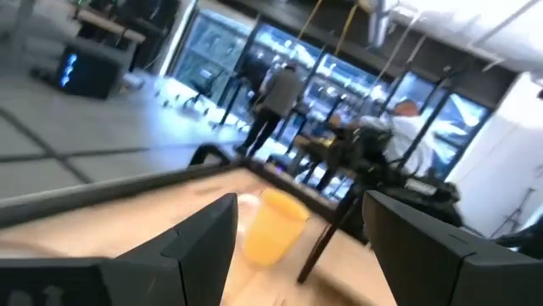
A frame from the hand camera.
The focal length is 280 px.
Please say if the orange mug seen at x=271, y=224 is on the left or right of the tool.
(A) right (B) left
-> B
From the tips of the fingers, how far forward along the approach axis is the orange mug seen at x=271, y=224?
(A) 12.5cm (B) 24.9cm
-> B
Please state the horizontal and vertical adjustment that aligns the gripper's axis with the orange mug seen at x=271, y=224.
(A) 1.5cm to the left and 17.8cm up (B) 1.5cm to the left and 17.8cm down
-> B
